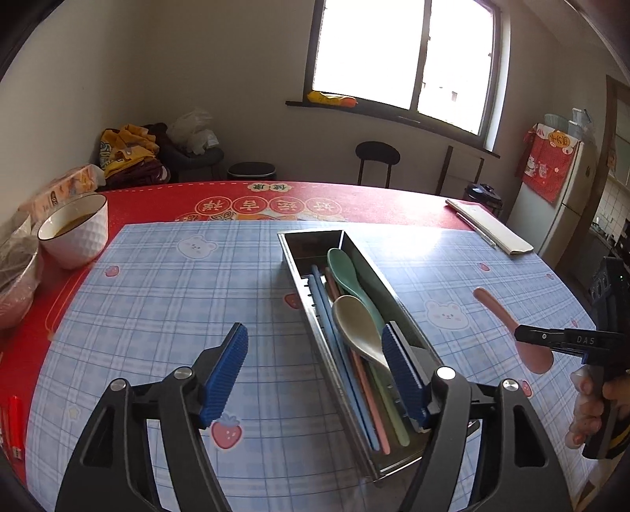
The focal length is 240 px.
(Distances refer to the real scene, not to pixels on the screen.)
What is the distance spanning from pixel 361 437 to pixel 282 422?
0.068 meters

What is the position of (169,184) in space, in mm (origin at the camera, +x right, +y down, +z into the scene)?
(-361, -194, 512)

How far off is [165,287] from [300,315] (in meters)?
0.168

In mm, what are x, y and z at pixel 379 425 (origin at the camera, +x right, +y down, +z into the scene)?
(54, 133, 160)

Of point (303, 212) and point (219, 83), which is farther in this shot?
point (219, 83)

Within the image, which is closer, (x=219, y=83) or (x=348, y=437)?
(x=348, y=437)

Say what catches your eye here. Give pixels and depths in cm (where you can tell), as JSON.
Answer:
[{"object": "white bowl", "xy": [75, 230]}, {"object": "green spoon", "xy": [343, 266], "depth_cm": 29.7}, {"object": "long steel utensil tray", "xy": [395, 302], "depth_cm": 22.9}, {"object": "clear container", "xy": [16, 276]}, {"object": "pink spoon", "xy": [492, 305], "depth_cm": 22.5}, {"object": "stool", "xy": [376, 156], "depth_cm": 118.1}]

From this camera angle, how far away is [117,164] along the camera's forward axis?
0.537 metres

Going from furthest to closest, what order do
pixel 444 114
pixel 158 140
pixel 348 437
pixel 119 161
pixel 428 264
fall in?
pixel 444 114 > pixel 158 140 > pixel 119 161 > pixel 428 264 > pixel 348 437

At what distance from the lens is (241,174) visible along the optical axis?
1.003 metres

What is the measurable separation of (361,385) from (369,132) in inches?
51.39

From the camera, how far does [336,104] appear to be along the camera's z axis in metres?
1.046

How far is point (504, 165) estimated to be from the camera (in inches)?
53.69

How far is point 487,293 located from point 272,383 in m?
0.256

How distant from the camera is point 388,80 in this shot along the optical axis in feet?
3.635

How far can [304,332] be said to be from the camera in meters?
0.235

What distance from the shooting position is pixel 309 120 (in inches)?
43.04

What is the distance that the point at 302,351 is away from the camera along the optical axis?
0.712 feet
